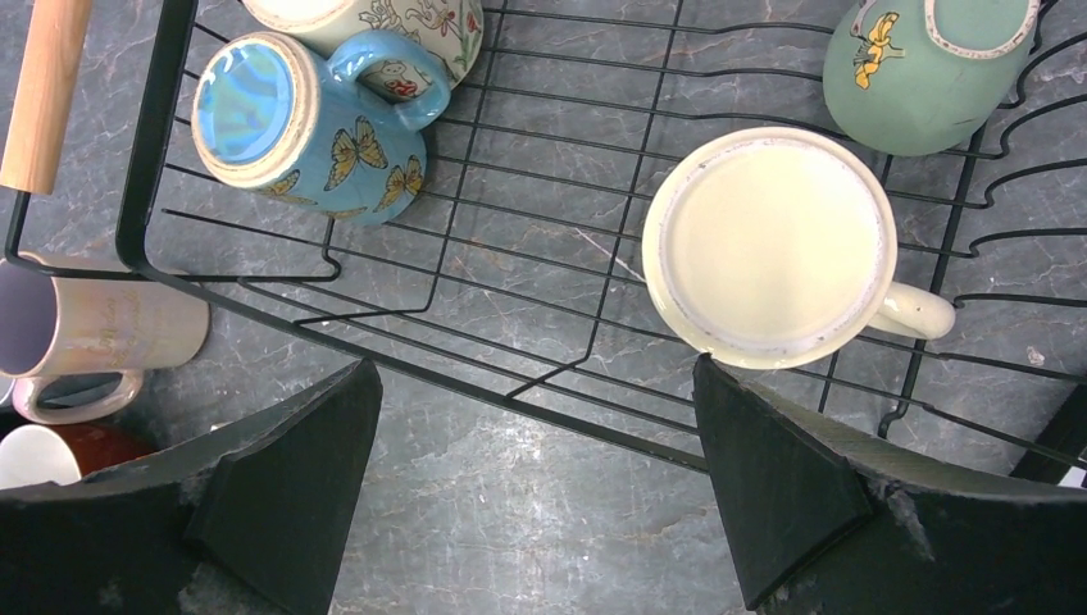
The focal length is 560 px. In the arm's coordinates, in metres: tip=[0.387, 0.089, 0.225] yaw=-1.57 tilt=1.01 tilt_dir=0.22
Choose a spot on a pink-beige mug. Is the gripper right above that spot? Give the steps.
Pink-beige mug: at (81, 326)
Going straight down, the gripper lands at: (645, 362)
Error right in the picture ≈ -0.362 m
Error up in the picture ≈ 0.023 m
Picture right, in the arm's axes = (cos(yaw), sin(yaw)) = (cos(-1.57), sin(-1.57)) = (0.001, -1.000)
Picture up, in the arm's axes = (-sin(yaw), cos(yaw)) = (1.000, 0.001)
Move = error right × picture right + error up × picture up = -0.362 × (0.001, -1.000) + 0.023 × (1.000, 0.001) = (0.023, 0.362) m
Goal = tip + move = (0.387, 0.089) + (0.023, 0.362) = (0.410, 0.451) m
Distance to move = √(0.023² + 0.362²) = 0.363 m
Lined up (within 0.02 m)? 0.363 ≥ 0.02, so no
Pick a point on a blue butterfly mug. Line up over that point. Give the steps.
Blue butterfly mug: at (304, 140)
Going straight down, the gripper lands at: (645, 362)
Error right in the picture ≈ -0.150 m
Error up in the picture ≈ 0.112 m
Picture right, in the arm's axes = (cos(yaw), sin(yaw)) = (cos(-1.57), sin(-1.57)) = (0.001, -1.000)
Picture up, in the arm's axes = (-sin(yaw), cos(yaw)) = (1.000, 0.001)
Move = error right × picture right + error up × picture up = -0.150 × (0.001, -1.000) + 0.112 × (1.000, 0.001) = (0.112, 0.150) m
Goal = tip + move = (0.387, 0.089) + (0.112, 0.150) = (0.499, 0.239) m
Distance to move = √(0.112² + 0.150²) = 0.187 m
Already lined up (within 0.02 m)? 0.187 ≥ 0.02, so no
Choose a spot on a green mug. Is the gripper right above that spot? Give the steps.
Green mug: at (926, 57)
Going straight down, the gripper lands at: (645, 362)
Error right in the picture ≈ 0.134 m
Error up in the picture ≈ 0.132 m
Picture right, in the arm's axes = (cos(yaw), sin(yaw)) = (cos(-1.57), sin(-1.57)) = (0.001, -1.000)
Picture up, in the arm's axes = (-sin(yaw), cos(yaw)) = (1.000, 0.001)
Move = error right × picture right + error up × picture up = 0.134 × (0.001, -1.000) + 0.132 × (1.000, 0.001) = (0.132, -0.134) m
Goal = tip + move = (0.387, 0.089) + (0.132, -0.134) = (0.519, -0.045) m
Distance to move = √(0.132² + (-0.134)²) = 0.188 m
Lined up (within 0.02 m)? 0.188 ≥ 0.02, so no
